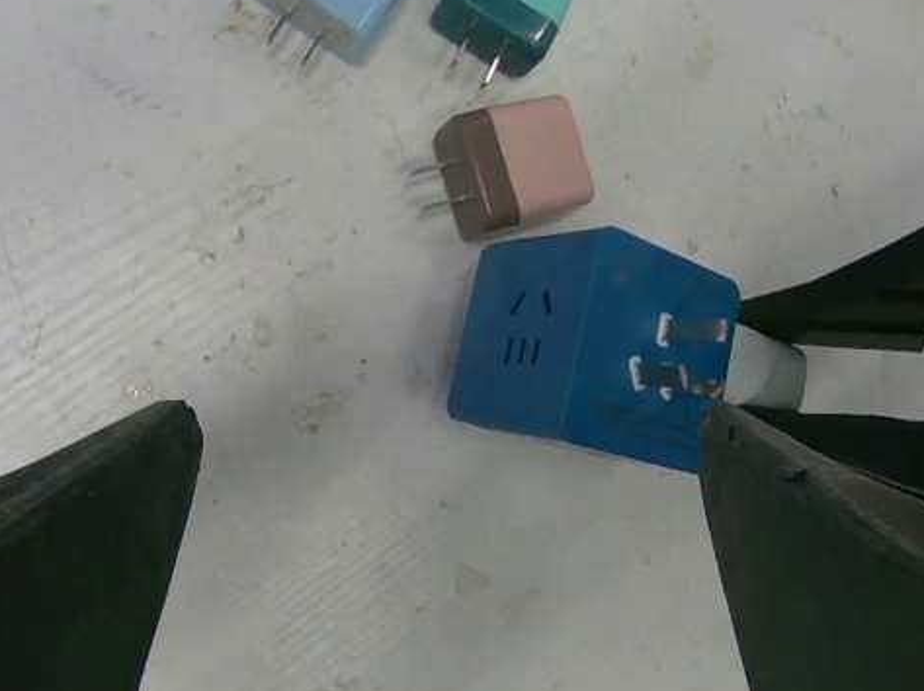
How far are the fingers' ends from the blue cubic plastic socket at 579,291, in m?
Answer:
approx 0.094 meters
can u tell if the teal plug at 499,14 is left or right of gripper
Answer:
My answer: right.
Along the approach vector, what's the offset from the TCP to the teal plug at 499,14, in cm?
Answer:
18.2 centimeters in the pointing direction.
